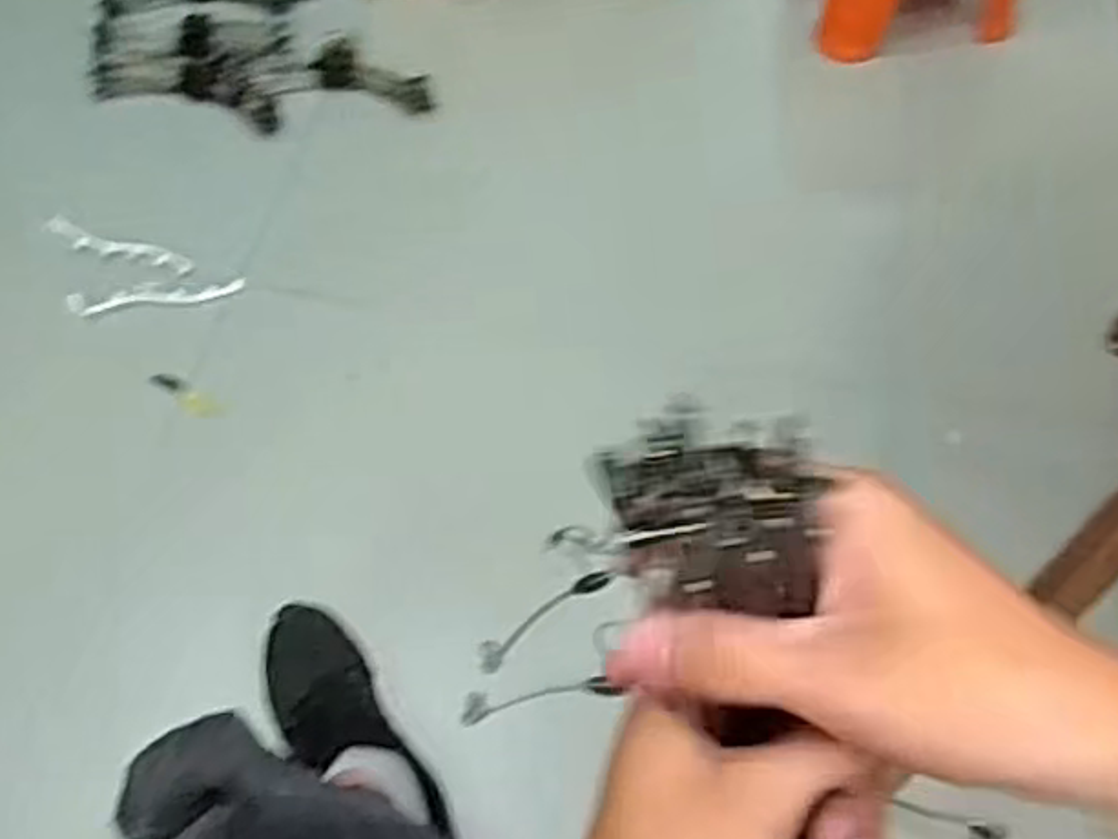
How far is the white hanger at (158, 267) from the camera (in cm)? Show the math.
Endpoints: (44, 227), (246, 288)
Physical size ≈ 26.2 cm
Apparent size = √((246 - 44)² + (288 - 227)²) = 211 px
Focal length ≈ 1160 px
Distance from the camera = focal length · physical size / apparent size = 1160 · 26.2 / 211 = 144.0 cm
